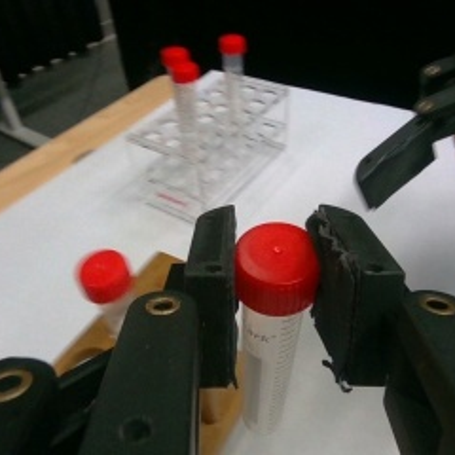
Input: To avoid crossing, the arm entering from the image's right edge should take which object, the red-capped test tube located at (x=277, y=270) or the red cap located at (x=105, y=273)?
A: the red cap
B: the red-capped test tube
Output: B
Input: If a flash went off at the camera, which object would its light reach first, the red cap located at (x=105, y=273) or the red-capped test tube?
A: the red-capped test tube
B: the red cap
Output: A
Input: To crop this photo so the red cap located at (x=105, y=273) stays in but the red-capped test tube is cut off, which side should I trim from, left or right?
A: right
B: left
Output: A
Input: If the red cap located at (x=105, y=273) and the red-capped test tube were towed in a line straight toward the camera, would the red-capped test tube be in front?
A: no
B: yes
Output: B
